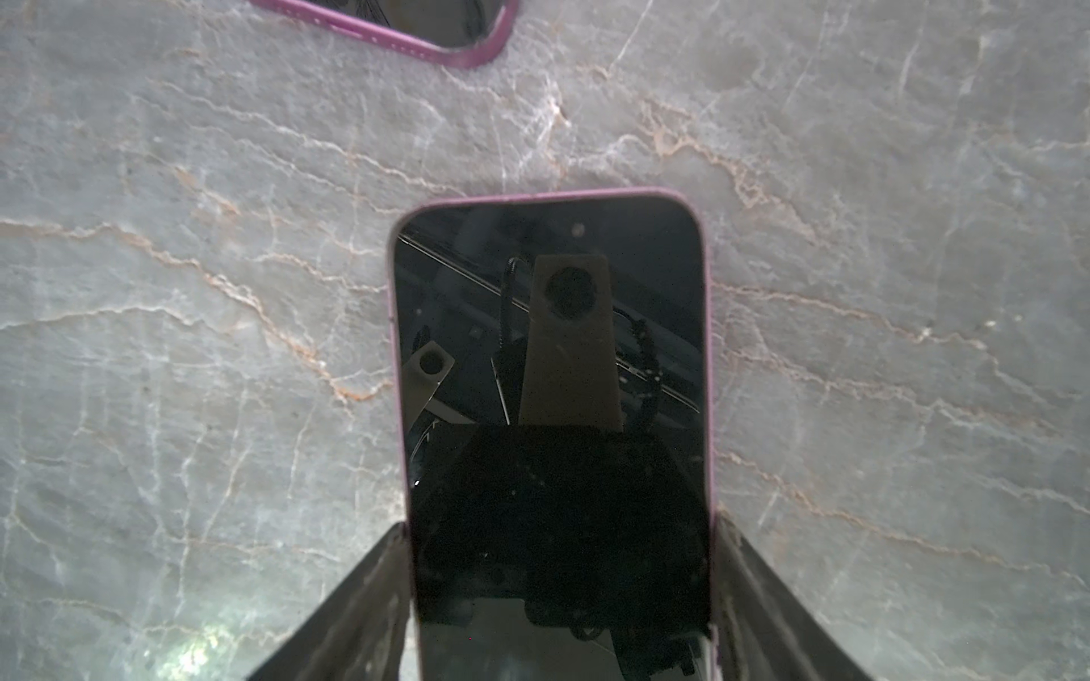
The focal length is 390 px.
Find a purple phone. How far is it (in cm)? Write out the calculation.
Location: (531, 313)
Endpoints: (403, 441), (710, 433)
Size in pixels = sqrt((710 - 403)^2 + (441 - 433)^2) = 307 px
Actual size: about 7.0 cm
Distance from the camera = focal length * actual size / size in pixels = 390 * 7.0 / 307 = 8.9 cm
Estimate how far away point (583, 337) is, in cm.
8.7
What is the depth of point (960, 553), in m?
0.098
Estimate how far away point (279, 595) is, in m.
0.100
